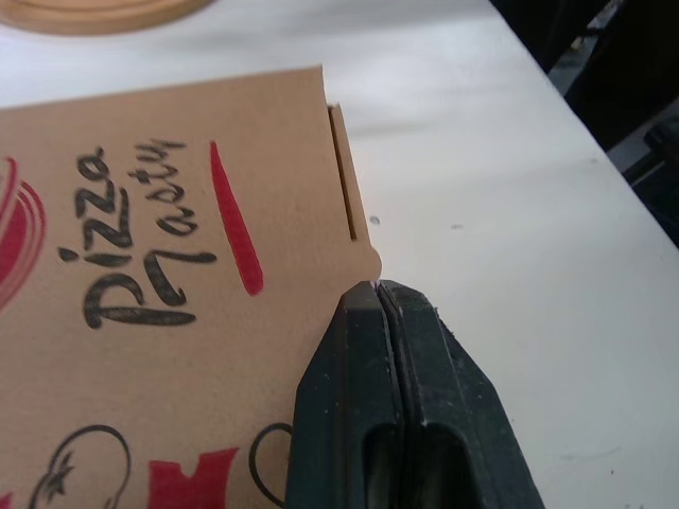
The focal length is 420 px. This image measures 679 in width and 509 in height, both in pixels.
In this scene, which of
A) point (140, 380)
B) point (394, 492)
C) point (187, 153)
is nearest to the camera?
point (394, 492)

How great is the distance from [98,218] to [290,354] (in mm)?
74

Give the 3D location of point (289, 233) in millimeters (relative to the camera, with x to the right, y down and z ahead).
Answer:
(-14, -6, 113)

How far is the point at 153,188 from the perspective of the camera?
0.411 ft

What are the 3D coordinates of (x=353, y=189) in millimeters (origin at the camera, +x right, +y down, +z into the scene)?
(4, -21, 133)

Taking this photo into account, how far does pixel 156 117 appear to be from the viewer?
0.436ft

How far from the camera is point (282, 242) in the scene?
112 mm

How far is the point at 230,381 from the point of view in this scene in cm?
9.2

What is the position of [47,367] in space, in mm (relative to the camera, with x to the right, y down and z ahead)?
(-70, 27, 98)

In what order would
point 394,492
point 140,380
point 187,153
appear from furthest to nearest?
1. point 187,153
2. point 140,380
3. point 394,492

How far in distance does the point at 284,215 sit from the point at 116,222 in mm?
50

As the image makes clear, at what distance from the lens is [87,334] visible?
0.334 ft

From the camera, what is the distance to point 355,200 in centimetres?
13.1

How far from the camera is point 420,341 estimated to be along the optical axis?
68 mm

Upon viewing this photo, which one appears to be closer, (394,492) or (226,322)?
(394,492)

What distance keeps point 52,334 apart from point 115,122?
7.0 cm

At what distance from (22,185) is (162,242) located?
50 millimetres

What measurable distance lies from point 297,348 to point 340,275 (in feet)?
0.07

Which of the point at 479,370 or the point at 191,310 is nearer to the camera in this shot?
the point at 479,370

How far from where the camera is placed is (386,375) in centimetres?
6.2

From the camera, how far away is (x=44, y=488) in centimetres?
8.5
